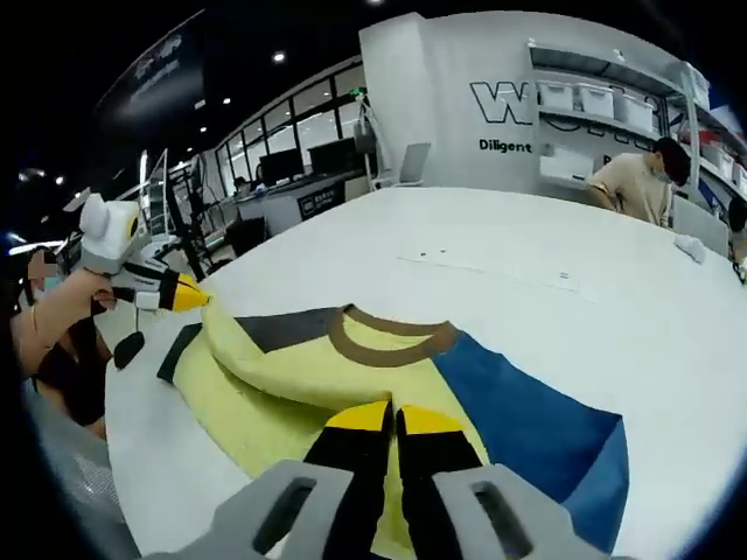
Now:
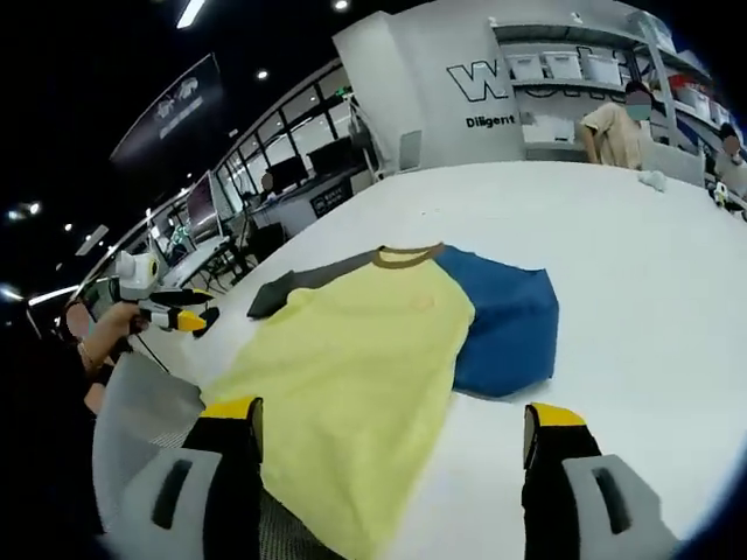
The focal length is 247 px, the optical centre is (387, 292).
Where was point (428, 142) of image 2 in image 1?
[435, 158]
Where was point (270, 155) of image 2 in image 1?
[271, 144]
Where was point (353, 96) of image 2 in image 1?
[366, 96]
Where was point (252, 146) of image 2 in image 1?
[256, 131]
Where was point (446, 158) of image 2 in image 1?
[451, 177]
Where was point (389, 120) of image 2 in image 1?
[398, 127]
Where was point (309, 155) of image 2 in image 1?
[310, 151]
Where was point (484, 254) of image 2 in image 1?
[520, 362]
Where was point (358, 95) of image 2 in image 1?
[372, 96]
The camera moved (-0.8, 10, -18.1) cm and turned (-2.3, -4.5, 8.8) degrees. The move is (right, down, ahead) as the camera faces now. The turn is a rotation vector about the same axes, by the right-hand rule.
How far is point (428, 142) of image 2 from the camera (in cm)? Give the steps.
Same point in image 1: (435, 158)
Lens distortion: too large to triangulate
Depth ≈ 236.5 cm
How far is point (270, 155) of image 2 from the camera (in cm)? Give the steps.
Same point in image 1: (271, 144)
Lens distortion: too large to triangulate
Depth ≈ 400.7 cm
